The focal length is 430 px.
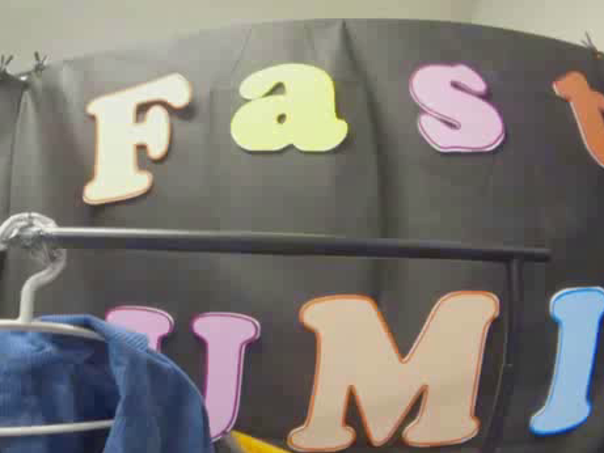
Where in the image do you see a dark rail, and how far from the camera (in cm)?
[184,240], 30.9 cm

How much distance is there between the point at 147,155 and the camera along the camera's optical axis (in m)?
0.847

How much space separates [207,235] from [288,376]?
0.462 metres

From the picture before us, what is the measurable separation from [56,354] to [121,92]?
0.852 meters

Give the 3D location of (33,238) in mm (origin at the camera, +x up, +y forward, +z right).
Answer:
(-8, 259, -195)

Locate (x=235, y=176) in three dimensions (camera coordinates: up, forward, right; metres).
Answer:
(0.111, 0.809, -0.127)

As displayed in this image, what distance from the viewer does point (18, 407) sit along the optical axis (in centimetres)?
22.9

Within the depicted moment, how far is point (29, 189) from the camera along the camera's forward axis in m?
0.856

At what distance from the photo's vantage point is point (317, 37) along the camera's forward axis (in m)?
0.904

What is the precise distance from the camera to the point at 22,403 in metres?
0.233

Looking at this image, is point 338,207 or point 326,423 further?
point 338,207

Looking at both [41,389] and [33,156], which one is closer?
[41,389]

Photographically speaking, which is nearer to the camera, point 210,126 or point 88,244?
point 88,244

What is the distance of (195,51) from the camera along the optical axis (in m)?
0.933

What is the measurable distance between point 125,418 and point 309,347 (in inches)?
17.96

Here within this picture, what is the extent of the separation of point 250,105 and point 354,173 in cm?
27.5

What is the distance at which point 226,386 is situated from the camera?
684mm

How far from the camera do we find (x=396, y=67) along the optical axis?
0.854 meters
